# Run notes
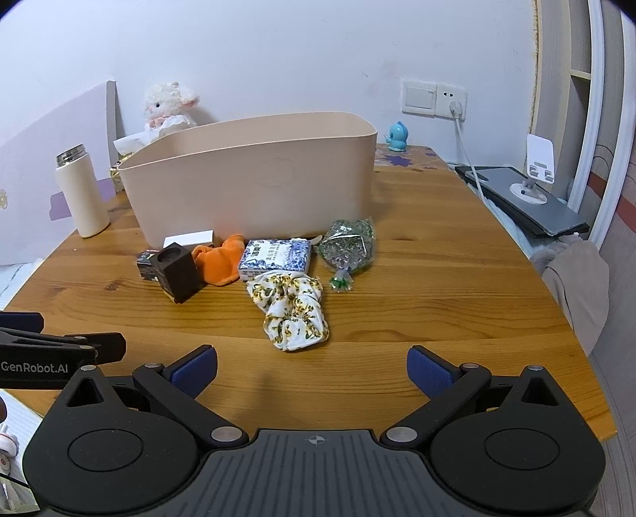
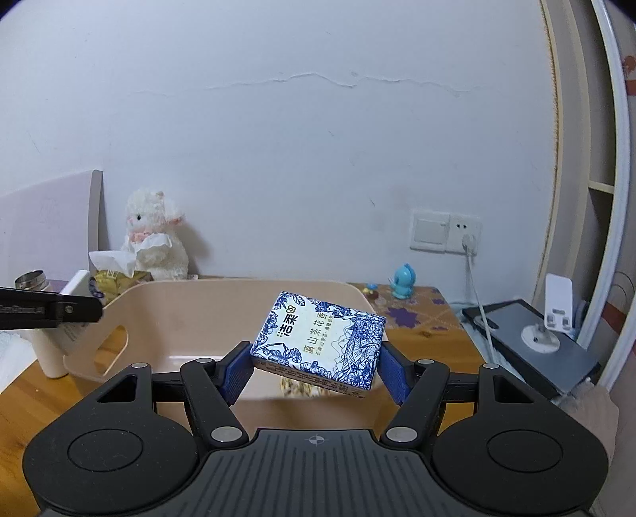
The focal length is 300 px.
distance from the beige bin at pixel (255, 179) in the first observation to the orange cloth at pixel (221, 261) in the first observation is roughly 8.7 cm
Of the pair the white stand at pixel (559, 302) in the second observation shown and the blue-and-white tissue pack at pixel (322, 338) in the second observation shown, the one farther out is the white stand.
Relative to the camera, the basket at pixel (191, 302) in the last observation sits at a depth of 37.3 cm.
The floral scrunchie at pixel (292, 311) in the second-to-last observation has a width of 4.8 cm.
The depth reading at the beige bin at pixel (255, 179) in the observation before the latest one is 27.7 cm.
